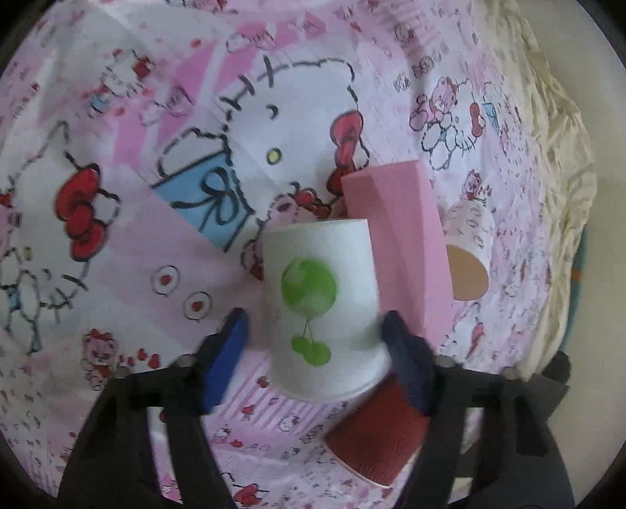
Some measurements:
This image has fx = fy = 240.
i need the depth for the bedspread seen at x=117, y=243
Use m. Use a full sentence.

Looking through the camera, the bedspread seen at x=117, y=243 is about 0.091 m away.

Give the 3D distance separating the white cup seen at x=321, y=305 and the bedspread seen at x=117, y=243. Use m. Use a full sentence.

The segment joining the white cup seen at x=321, y=305 and the bedspread seen at x=117, y=243 has a length of 0.104 m.

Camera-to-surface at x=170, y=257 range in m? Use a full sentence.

The camera sees the surface at x=170, y=257 at a depth of 0.106 m.

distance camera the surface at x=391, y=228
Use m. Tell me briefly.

The camera depth at the surface at x=391, y=228 is 0.118 m.

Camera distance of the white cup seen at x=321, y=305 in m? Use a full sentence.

Measured from the camera, the white cup seen at x=321, y=305 is 0.089 m away.

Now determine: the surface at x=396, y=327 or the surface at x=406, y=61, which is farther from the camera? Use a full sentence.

Between the surface at x=406, y=61 and the surface at x=396, y=327, the one that lies farther from the camera is the surface at x=406, y=61.

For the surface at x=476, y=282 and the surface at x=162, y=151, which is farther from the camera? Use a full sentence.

Between the surface at x=476, y=282 and the surface at x=162, y=151, the one lying at greater depth is the surface at x=476, y=282.

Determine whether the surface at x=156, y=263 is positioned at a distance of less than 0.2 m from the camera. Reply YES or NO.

YES

